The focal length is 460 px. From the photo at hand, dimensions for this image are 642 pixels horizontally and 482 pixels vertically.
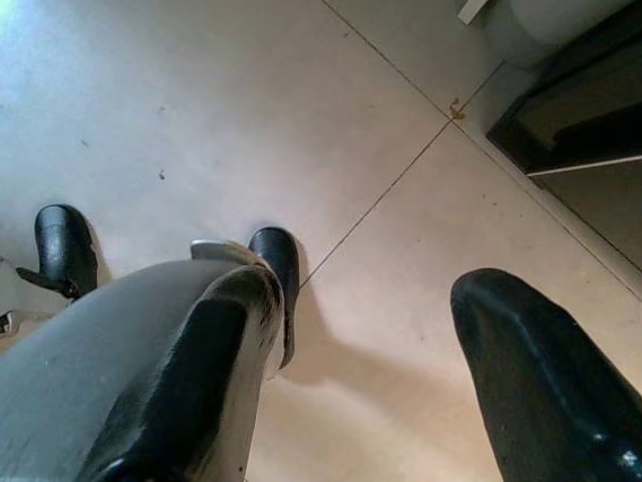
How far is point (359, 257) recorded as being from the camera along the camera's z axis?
65.3 cm

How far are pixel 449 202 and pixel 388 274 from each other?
0.136 metres

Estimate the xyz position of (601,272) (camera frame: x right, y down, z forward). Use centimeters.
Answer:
(41.8, 4.7, 66.7)

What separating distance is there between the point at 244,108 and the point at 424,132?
0.827 ft

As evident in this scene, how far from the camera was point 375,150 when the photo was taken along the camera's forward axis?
0.636 meters

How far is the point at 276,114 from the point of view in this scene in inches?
24.65

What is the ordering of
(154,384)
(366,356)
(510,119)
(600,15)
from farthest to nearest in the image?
(366,356), (510,119), (600,15), (154,384)

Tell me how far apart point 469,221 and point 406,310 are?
0.521ft

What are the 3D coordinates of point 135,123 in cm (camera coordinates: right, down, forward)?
(-25.2, -16.0, 62.3)

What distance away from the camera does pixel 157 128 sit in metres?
0.624

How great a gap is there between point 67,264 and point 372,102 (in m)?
0.467

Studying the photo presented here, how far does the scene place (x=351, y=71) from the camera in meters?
0.624

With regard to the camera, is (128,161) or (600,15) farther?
(128,161)

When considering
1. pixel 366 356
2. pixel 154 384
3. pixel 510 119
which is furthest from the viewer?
pixel 366 356

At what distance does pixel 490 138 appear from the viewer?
0.633 m

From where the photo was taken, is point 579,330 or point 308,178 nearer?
point 579,330

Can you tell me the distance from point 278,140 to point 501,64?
1.075 feet

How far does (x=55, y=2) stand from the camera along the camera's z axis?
602mm

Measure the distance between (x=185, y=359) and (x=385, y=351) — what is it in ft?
2.082

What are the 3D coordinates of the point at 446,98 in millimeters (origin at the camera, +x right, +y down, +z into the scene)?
(175, -198, 632)

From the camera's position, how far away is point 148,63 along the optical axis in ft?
2.012

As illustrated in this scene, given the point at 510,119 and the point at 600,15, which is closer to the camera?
the point at 600,15

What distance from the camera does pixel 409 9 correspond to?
61.7cm
